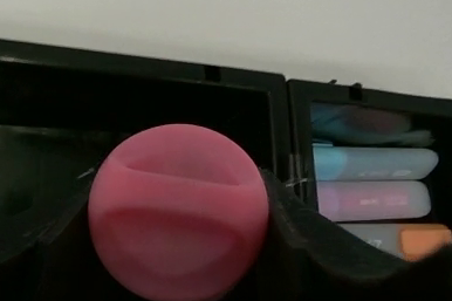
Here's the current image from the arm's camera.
1. Measure the gap from the fingertips to the pink-capped bottle. (Unit: m)
0.044 m
